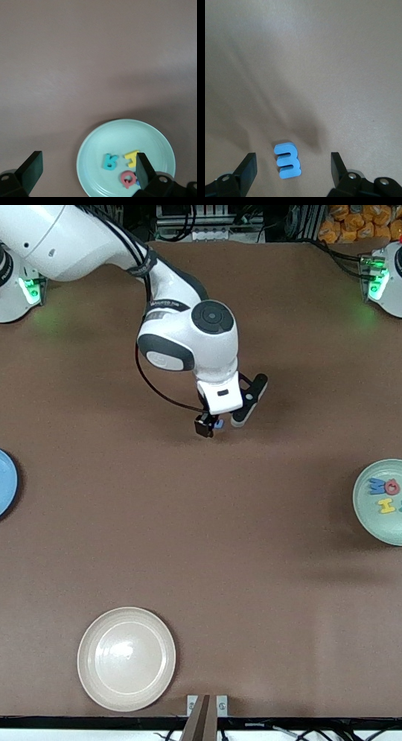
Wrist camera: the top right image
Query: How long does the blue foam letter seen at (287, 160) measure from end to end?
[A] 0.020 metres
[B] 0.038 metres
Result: [B]
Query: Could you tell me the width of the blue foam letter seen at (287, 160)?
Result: 0.024 metres
